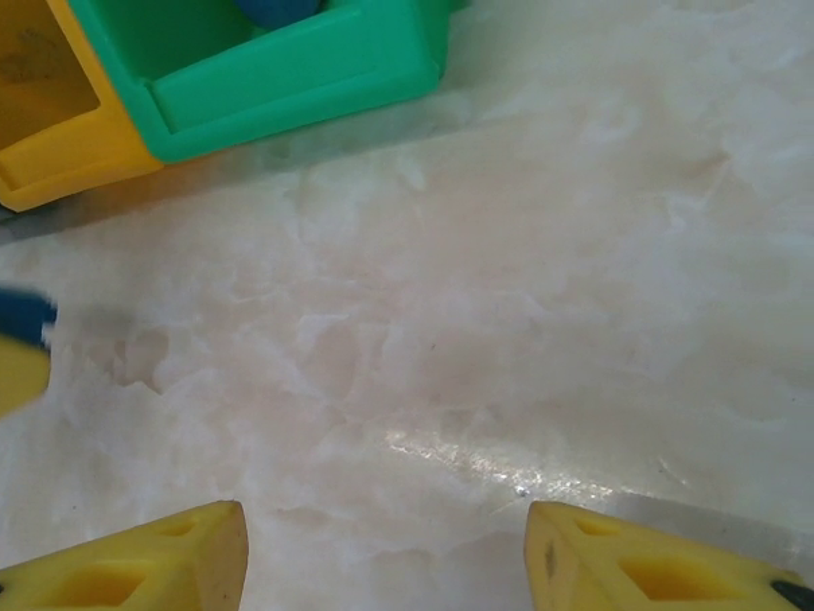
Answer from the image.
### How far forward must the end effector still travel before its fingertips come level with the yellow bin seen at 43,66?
About 24.4 centimetres.

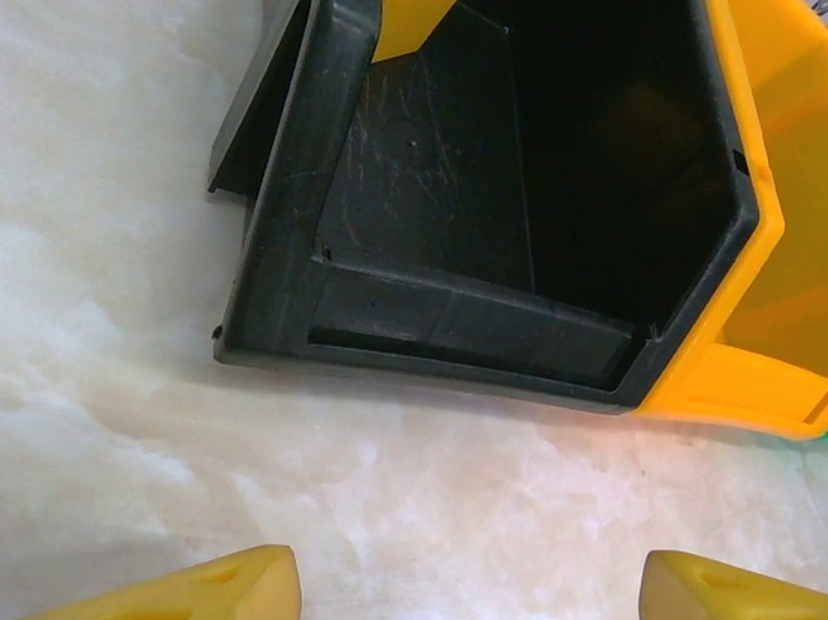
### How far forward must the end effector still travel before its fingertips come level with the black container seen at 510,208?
About 14.8 centimetres.

